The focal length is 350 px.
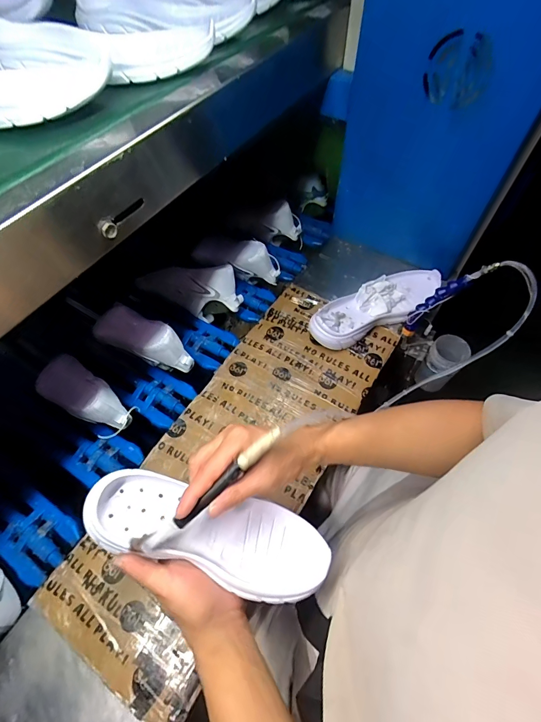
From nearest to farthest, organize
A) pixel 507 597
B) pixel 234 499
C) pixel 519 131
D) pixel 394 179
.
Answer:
pixel 507 597 → pixel 234 499 → pixel 519 131 → pixel 394 179

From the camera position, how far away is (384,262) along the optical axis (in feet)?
2.582

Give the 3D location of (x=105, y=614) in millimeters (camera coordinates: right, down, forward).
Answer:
(-213, 327, 452)

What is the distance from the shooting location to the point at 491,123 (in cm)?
61.2

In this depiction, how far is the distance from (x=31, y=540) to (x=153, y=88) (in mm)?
637

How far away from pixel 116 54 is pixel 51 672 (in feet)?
2.499

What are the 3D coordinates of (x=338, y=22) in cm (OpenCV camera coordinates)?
(11.3, -55.9, 57.9)

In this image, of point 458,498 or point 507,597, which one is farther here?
point 458,498

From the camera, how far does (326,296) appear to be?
72.8 cm

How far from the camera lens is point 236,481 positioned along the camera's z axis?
33.3 centimetres

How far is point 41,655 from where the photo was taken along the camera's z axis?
43.1 centimetres

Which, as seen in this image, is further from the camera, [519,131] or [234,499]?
[519,131]

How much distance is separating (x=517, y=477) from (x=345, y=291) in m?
0.537

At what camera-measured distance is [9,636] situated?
442 mm

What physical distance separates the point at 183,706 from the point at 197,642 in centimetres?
15.6

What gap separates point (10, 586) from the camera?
49.2 centimetres

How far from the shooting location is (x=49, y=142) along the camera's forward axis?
0.390 m

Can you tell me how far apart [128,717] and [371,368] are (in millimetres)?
573

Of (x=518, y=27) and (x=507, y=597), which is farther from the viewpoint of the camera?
(x=518, y=27)

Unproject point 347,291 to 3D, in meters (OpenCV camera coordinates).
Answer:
(0.163, -0.148, 0.746)

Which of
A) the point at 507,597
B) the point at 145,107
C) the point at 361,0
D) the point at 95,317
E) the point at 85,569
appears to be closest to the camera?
the point at 507,597

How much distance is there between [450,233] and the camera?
983mm

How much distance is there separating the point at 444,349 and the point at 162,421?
1.921ft
